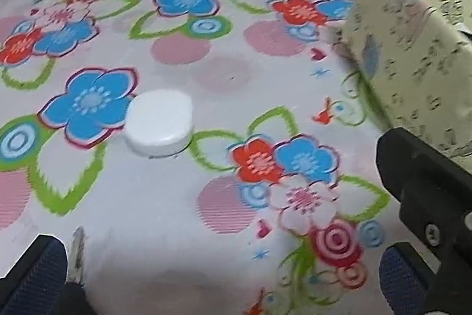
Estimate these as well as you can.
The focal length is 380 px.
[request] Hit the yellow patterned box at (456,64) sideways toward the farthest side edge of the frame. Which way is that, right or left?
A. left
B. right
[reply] A
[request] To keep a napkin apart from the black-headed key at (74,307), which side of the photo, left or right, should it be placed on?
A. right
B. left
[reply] A
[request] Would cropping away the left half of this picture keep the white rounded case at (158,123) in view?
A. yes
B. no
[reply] B
